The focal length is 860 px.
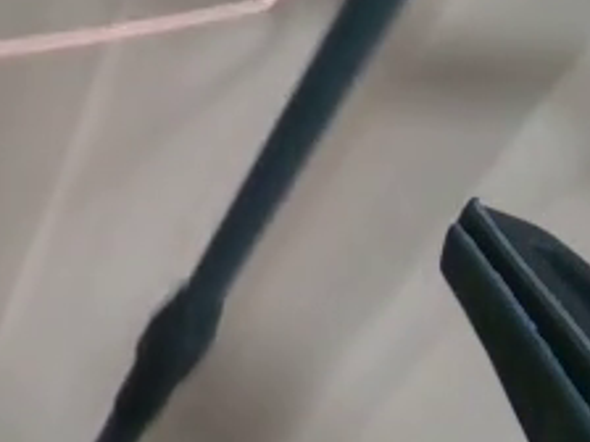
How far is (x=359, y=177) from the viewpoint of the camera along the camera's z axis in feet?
2.404

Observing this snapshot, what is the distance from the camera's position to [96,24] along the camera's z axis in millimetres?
643

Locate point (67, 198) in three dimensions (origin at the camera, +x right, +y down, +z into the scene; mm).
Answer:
(-200, -20, 740)

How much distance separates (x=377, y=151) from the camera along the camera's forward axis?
718mm

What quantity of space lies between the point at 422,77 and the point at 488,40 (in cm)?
5.0

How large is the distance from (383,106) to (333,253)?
5.71 inches

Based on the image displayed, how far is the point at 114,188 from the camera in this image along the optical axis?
2.402 ft

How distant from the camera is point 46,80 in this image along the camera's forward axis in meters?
0.674

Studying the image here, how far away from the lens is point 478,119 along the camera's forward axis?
709 millimetres

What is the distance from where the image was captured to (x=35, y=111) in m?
0.690

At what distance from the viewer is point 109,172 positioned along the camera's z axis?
723 millimetres

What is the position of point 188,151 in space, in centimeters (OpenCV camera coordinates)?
(-8.9, -5.7, 71.2)

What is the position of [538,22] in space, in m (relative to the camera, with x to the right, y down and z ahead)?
(0.163, -0.137, 0.662)

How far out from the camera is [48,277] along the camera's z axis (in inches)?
31.38
